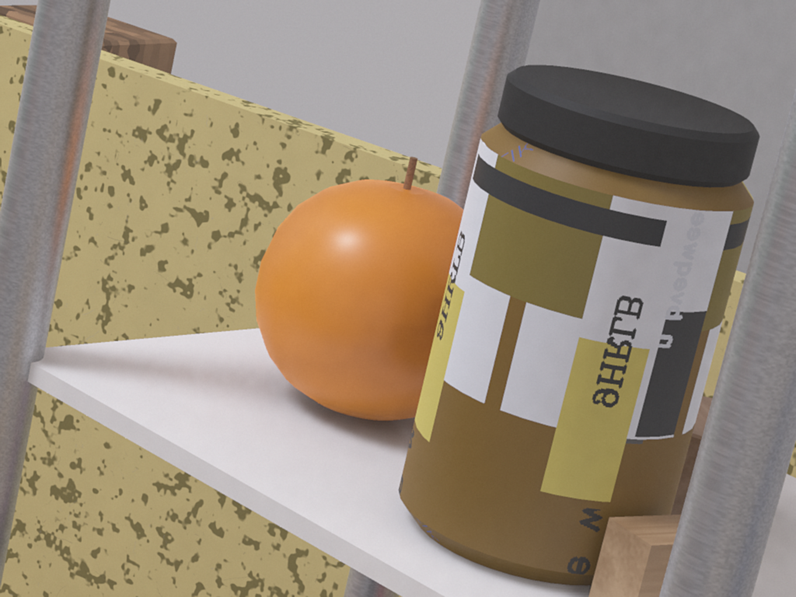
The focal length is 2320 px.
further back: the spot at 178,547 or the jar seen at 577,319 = The spot at 178,547
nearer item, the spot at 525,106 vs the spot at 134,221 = The spot at 525,106
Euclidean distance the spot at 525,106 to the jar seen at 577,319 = 5.8 centimetres
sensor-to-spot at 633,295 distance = 60.9 centimetres
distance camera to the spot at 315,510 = 65.1 centimetres
